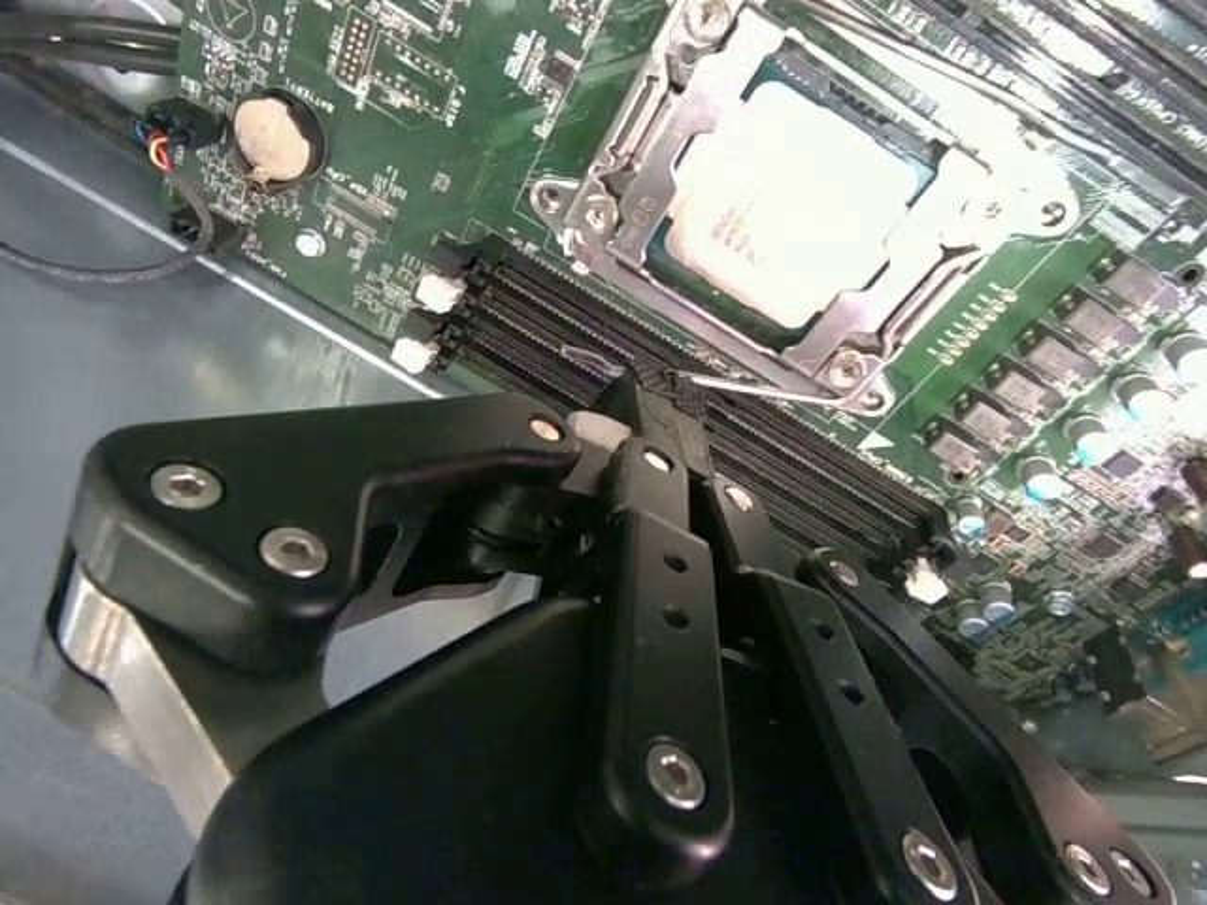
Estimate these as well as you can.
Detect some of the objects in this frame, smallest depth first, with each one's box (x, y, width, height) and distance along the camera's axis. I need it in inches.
- silver cylindrical capacitor: [1162, 332, 45, 55], 6.2 in
- silver cylindrical capacitor: [1113, 373, 62, 49], 6.4 in
- green motherboard: [181, 0, 1026, 705], 6.7 in
- silver cylindrical capacitor: [1064, 415, 54, 51], 6.8 in
- silver cylindrical capacitor: [1018, 454, 48, 48], 7.1 in
- black cable: [0, 172, 215, 113], 7.2 in
- black cable: [0, 13, 179, 36], 7.4 in
- silver cylindrical capacitor: [951, 496, 37, 45], 7.5 in
- black cable: [0, 40, 177, 35], 7.6 in
- black RAM slot: [438, 241, 505, 330], 7.7 in
- silver cylindrical capacitor: [979, 581, 38, 41], 8.1 in
- silver cylindrical capacitor: [1045, 590, 32, 28], 8.1 in
- silver cylindrical capacitor: [956, 600, 32, 39], 8.3 in

